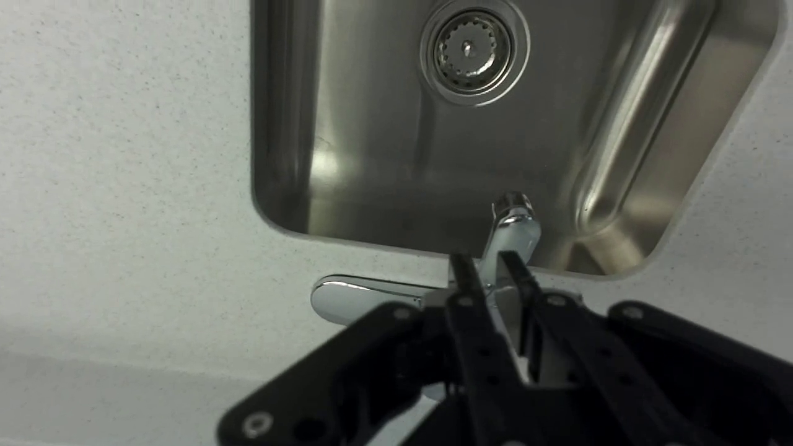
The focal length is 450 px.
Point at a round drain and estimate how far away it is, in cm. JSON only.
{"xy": [474, 38], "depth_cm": 48.7}
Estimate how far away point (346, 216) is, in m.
0.510
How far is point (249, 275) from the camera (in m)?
0.444
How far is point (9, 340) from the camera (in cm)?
49.1
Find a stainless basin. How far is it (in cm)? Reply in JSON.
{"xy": [436, 104], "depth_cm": 51.7}
